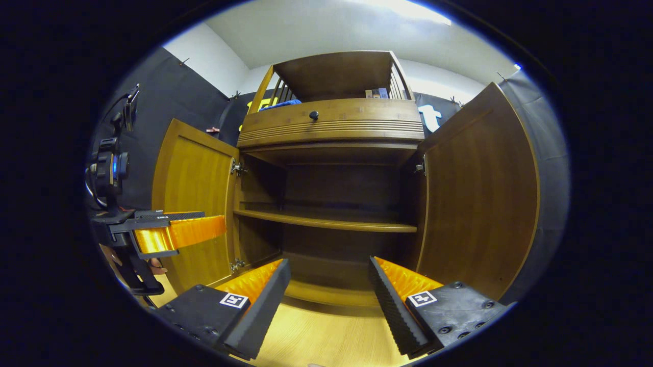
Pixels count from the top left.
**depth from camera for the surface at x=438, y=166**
26 centimeters from the camera.

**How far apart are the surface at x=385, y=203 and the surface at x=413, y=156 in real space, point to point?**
Close to 34 centimeters.

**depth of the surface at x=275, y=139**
The depth is 44 centimeters.

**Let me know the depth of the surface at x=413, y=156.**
Maybe 39 centimeters.

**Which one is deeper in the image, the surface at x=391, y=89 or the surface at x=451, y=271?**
That's the surface at x=391, y=89.

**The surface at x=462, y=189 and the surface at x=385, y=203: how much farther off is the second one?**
By about 50 centimeters.

